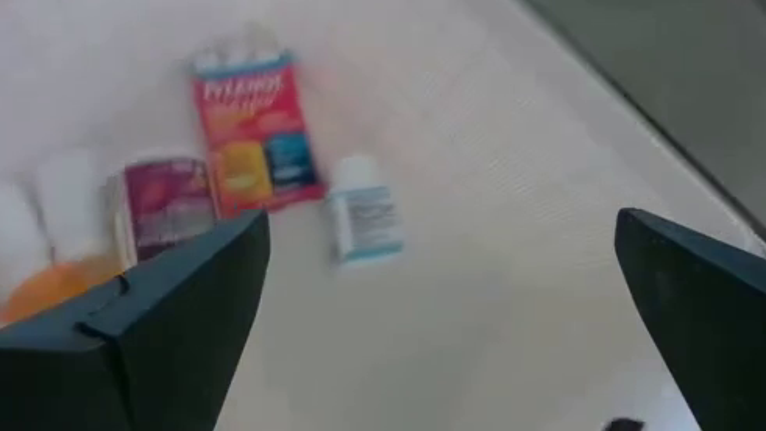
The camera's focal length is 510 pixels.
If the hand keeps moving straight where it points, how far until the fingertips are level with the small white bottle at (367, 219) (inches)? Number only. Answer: 10.2
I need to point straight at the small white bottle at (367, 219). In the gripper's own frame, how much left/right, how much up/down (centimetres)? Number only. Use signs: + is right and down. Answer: [-4.5, 13.2]
